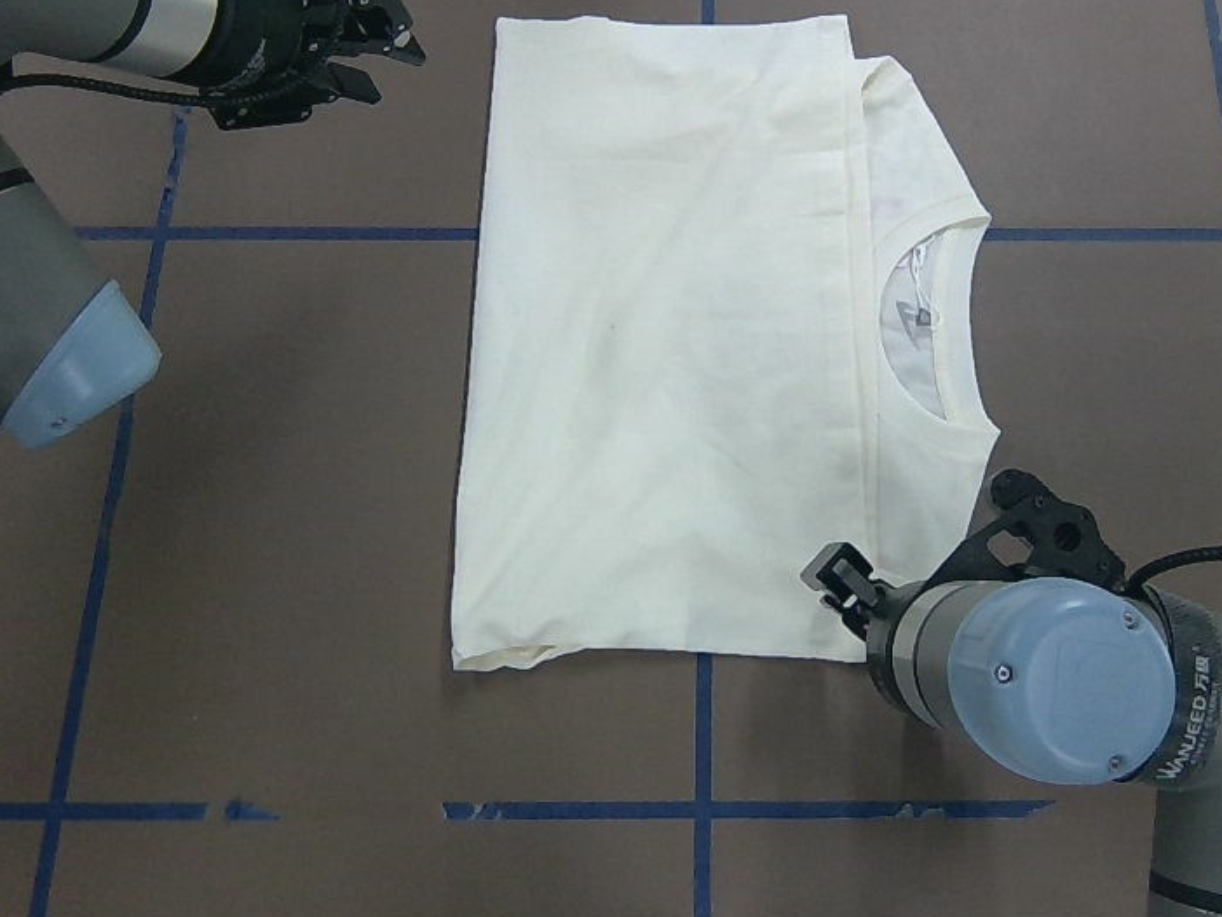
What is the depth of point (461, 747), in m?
0.768
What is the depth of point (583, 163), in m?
0.903
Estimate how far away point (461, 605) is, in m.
0.775
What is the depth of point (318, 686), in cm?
78.4
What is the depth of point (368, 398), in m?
0.854
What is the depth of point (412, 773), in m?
0.764
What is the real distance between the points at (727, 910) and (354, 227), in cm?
53.8
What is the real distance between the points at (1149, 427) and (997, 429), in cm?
10.9
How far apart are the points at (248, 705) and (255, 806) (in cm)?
6.2
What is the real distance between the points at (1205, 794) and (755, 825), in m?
0.337
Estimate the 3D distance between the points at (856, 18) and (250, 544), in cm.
59.9
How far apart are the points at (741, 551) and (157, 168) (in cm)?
52.6
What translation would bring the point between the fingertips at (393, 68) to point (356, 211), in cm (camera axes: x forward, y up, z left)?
13.6, -7.1, 6.5
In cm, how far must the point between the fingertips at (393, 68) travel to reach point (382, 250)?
16.8
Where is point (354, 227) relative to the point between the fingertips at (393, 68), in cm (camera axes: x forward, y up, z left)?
13.3, -8.3, 6.6
